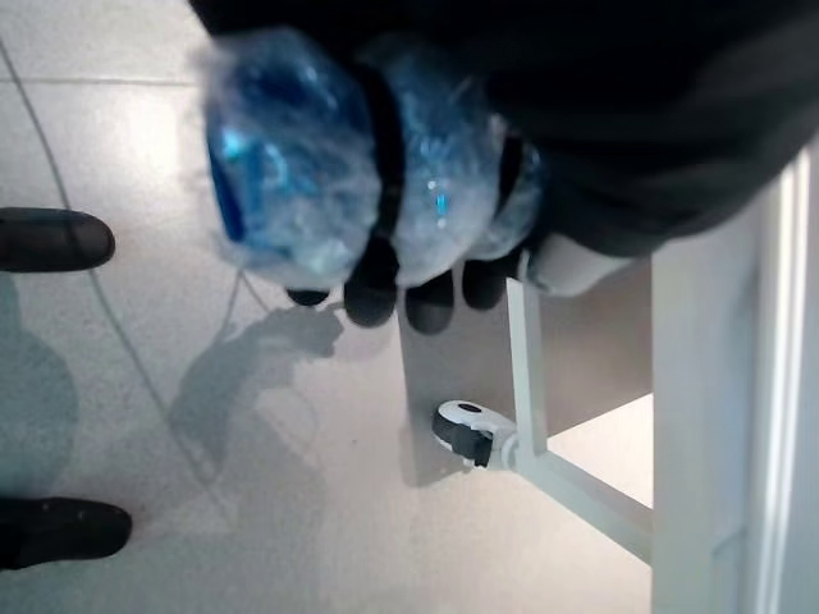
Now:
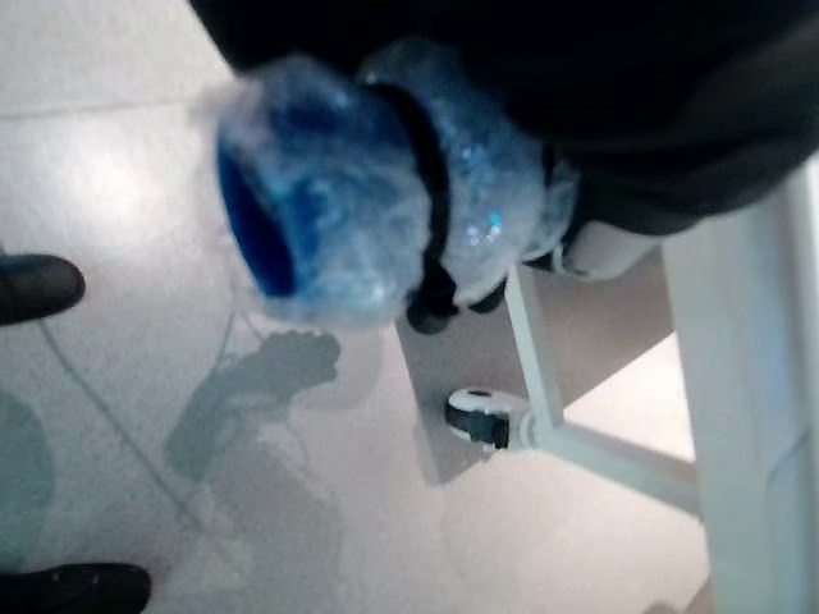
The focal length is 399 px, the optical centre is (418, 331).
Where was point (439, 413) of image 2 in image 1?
[427, 420]
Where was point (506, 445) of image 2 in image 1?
[485, 464]
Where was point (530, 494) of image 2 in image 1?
[504, 511]
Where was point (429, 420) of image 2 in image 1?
[416, 424]
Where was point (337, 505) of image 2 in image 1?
[314, 488]
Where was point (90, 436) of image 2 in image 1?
[98, 385]
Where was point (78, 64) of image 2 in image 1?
[141, 39]
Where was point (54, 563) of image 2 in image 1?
[48, 494]
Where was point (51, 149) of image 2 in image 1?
[104, 115]
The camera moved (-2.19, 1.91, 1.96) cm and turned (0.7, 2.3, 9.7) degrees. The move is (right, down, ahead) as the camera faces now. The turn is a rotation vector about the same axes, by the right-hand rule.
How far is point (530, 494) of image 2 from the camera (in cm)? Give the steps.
In image 1: (504, 511)
Lens distortion: small
With the camera's turn undone = (504, 511) rotated by (-0.7, -2.3, -9.7) degrees = (517, 499)
Shift in x = 517 − 530 = -13 px
Pixels from centre = 517 − 418 = 99 px
Depth = (focal length × move right − pixels from centre × move ahead) / shift = (399 × (-2.19) − 99 × 1.96) / (-13) = (-873.81 − 194.04) / (-13) = -1067.85 / (-13) = 82.1 cm
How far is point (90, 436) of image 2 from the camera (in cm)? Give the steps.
In image 1: (98, 385)
Lens distortion: small
With the camera's turn undone = (98, 385) rotated by (-0.7, -2.3, -9.7) degrees = (85, 448)
Shift in y = 448 − 436 = 12 px
Pixels from centre = 448 − 331 = 117 px
Depth = (focal length × move down − pixels from centre × move ahead) / shift = (399 × 1.91 − 117 × 1.96) / 12 = (762.09 − 229.32) / 12 = 532.77 / 12 = 44.4 cm
